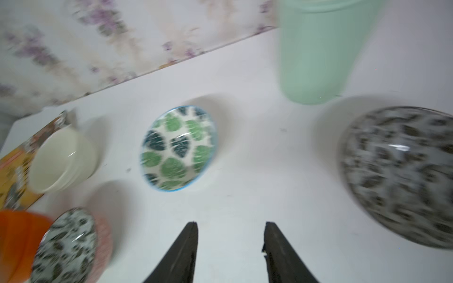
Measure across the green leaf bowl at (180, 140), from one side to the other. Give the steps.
Physical span ≈ 10.9 cm
Opposite edges: (149, 128), (206, 167)
Span in pixels = √((206 − 149)² + (167 − 128)²) = 69 px
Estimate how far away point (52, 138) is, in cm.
32.0
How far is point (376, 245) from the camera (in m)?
0.173
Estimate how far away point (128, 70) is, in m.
0.426
